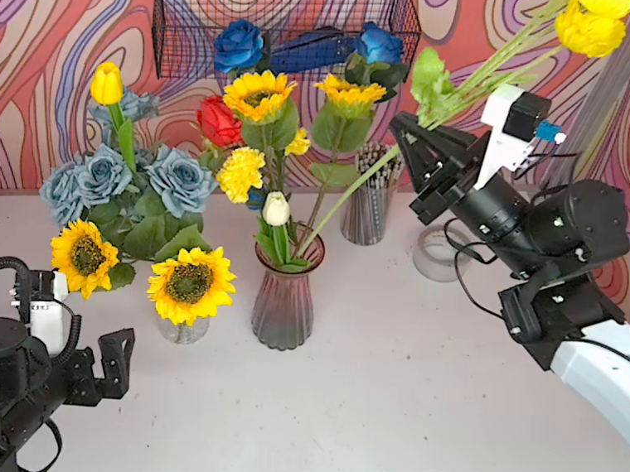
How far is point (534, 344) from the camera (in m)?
0.56
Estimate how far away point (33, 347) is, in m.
0.52
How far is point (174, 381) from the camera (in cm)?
96.5
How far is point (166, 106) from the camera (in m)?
1.11
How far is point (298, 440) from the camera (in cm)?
90.5
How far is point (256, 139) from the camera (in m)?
0.76
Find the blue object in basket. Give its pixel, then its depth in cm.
(324, 47), 91.7 cm
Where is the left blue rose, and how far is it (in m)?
(238, 45), 0.755 m
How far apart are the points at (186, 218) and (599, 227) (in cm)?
43.9
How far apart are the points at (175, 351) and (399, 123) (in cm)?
55.4
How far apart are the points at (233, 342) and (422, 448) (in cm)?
33.1
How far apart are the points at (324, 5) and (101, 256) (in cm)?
57.7
